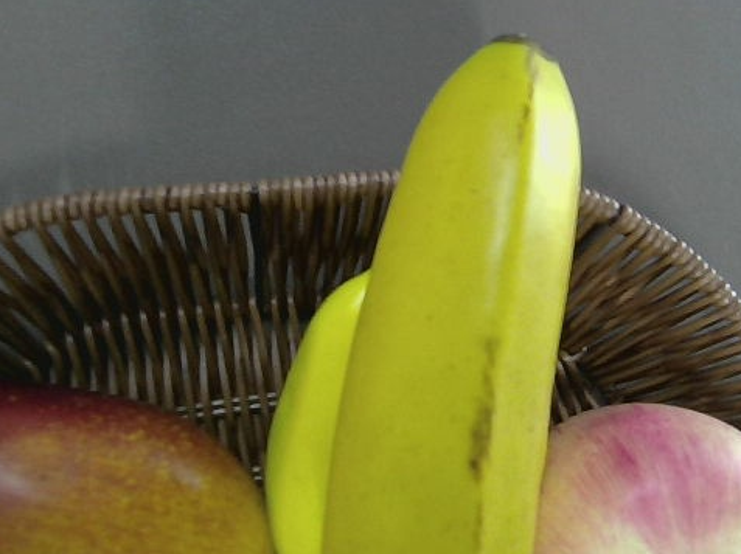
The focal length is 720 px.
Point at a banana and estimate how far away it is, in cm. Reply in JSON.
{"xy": [462, 356], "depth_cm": 12.8}
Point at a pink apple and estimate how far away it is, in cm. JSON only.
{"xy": [688, 509], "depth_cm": 17.3}
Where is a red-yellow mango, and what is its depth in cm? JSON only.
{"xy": [52, 497], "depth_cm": 16.9}
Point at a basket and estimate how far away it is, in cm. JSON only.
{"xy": [98, 294], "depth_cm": 21.3}
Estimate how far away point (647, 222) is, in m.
0.210
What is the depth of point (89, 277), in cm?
20.9
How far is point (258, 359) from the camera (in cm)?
23.1
